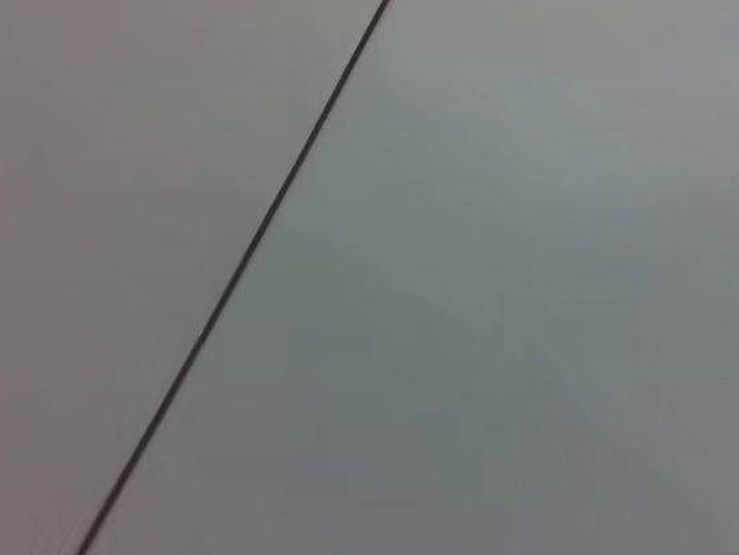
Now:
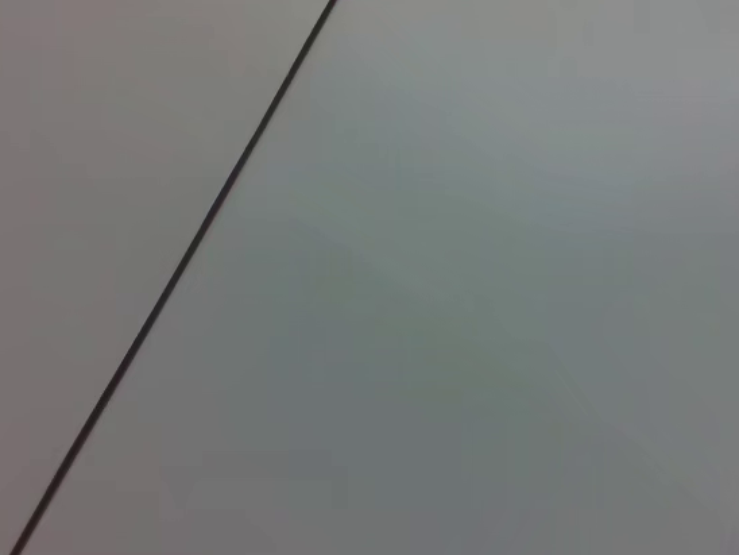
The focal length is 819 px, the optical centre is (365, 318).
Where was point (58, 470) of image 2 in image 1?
[116, 487]
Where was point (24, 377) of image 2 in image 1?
[84, 399]
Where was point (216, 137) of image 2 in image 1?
[259, 166]
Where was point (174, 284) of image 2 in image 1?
[222, 308]
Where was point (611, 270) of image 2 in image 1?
[642, 285]
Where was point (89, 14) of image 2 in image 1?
[139, 52]
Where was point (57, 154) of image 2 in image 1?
[111, 187]
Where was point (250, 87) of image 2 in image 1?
[291, 117]
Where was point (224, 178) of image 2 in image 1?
[267, 205]
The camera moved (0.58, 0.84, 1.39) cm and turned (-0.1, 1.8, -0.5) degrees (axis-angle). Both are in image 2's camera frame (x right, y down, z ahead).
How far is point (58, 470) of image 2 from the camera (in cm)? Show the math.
In image 1: (116, 487)
Lens distortion: small
Corrected for the turn = (116, 487) rotated by (0.1, -1.8, 0.5) degrees = (86, 485)
Parallax in x = 86 - 58 = 28 px
Pixels from centre = 86 - 365 = -279 px
Depth = (focal length × move right - pixels from centre × move ahead) / parallax = (819 × 0.58 - (-279) × 1.39) / 28 = (475.02 - (-387.81)) / 28 = 862.83 / 28 = 30.8 cm
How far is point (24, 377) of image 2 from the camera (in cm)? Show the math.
In image 1: (84, 399)
Lens distortion: small
Corrected for the turn = (84, 399) rotated by (0.1, -1.8, 0.5) degrees = (54, 396)
Parallax in x = 54 - 24 = 30 px
Pixels from centre = 54 - 365 = -311 px
Depth = (focal length × move right - pixels from centre × move ahead) / parallax = (819 × 0.58 - (-311) × 1.39) / 30 = (475.02 - (-432.29)) / 30 = 907.31 / 30 = 30.2 cm
